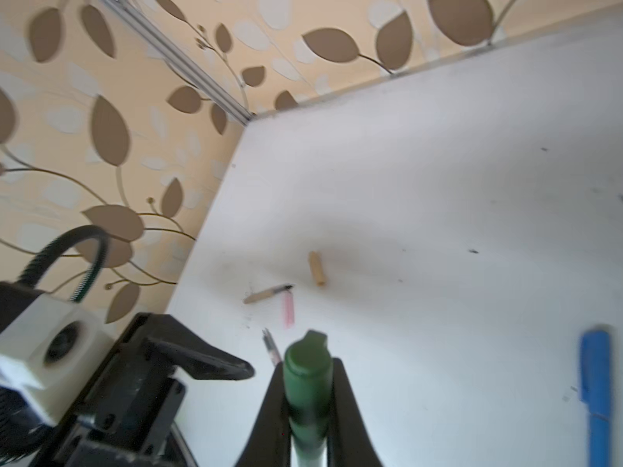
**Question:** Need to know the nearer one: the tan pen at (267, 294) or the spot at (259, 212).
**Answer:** the tan pen at (267, 294)

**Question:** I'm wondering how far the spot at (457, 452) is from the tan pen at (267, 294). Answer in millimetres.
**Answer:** about 324mm

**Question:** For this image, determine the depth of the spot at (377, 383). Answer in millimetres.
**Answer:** about 313mm

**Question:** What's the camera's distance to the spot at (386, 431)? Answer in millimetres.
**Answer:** about 292mm

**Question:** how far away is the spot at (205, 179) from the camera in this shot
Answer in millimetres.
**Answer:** about 815mm

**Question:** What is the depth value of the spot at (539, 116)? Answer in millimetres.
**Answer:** about 305mm

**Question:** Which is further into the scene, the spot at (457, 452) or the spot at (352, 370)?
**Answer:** the spot at (352, 370)

